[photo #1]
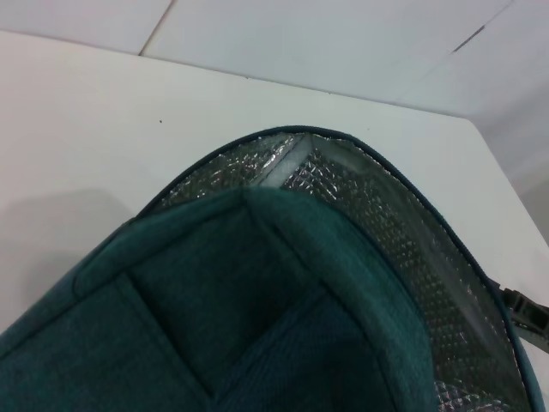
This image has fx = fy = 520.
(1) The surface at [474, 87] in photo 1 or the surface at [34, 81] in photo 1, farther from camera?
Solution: The surface at [474, 87] in photo 1.
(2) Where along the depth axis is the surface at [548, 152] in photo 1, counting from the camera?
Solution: Approx. 119.9cm.
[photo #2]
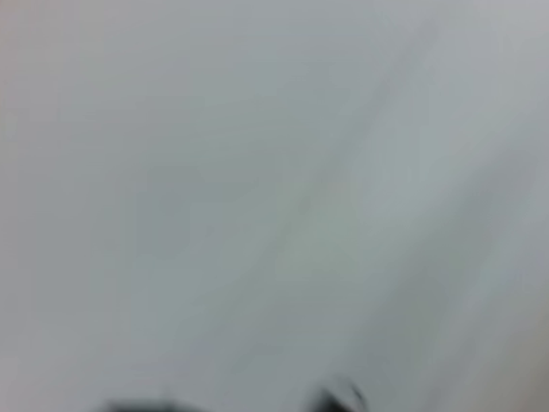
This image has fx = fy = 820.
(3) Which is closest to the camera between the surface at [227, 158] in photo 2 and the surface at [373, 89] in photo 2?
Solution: The surface at [227, 158] in photo 2.
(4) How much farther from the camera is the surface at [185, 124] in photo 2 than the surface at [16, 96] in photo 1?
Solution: 25.1cm.
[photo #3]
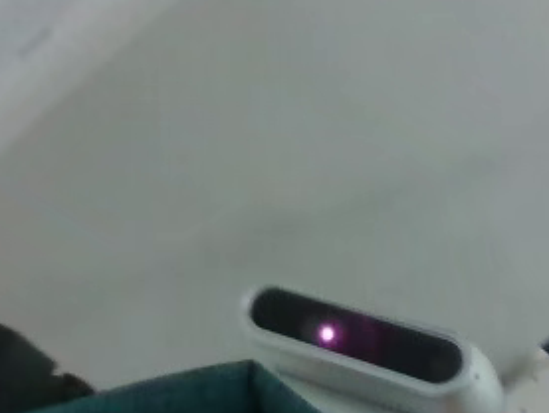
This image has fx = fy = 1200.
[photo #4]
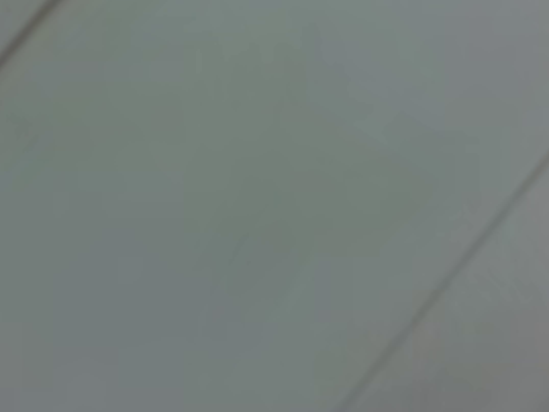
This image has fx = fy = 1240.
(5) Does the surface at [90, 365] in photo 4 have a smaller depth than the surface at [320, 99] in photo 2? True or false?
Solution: True.
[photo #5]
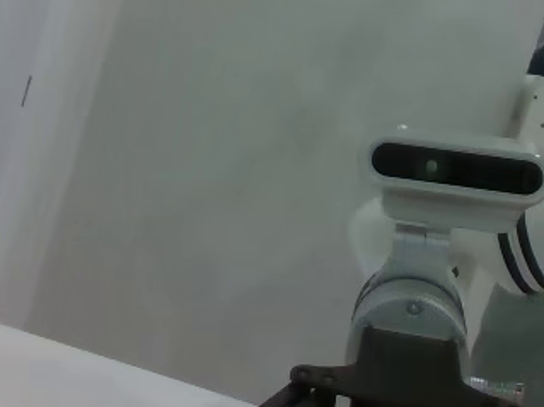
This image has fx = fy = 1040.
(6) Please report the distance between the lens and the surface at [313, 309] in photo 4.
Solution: Approx. 69.0cm.
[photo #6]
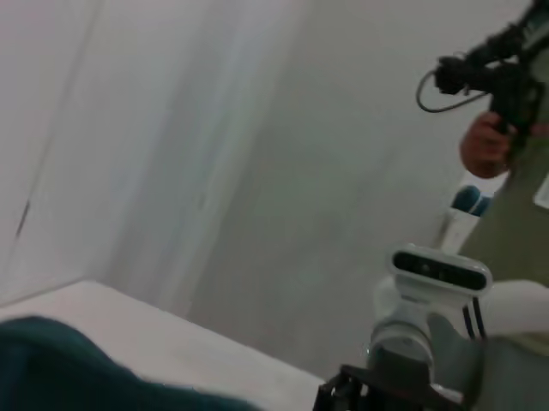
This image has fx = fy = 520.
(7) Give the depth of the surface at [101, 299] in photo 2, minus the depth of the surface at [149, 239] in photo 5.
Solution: -99.9cm.
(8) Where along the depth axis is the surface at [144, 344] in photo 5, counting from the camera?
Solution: Approx. 164.9cm.
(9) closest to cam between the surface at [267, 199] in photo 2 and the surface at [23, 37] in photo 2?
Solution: The surface at [23, 37] in photo 2.
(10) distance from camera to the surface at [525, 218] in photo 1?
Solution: Approx. 82.6cm.
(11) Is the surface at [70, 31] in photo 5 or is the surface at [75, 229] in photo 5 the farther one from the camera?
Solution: The surface at [75, 229] in photo 5.
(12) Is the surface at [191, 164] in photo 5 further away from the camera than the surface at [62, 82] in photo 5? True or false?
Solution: True.
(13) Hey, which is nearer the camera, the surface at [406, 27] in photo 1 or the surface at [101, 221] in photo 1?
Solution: The surface at [101, 221] in photo 1.
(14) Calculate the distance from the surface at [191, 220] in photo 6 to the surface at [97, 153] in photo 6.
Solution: Approx. 56.6cm.
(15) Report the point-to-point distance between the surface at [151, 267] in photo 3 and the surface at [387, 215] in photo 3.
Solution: Approx. 30.8cm.
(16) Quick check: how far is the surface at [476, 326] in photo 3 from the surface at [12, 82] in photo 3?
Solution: Approx. 69.1cm.
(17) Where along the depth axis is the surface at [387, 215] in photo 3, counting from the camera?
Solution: Approx. 155.0cm.
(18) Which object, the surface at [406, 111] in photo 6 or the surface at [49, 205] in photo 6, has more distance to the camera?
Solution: The surface at [406, 111] in photo 6.
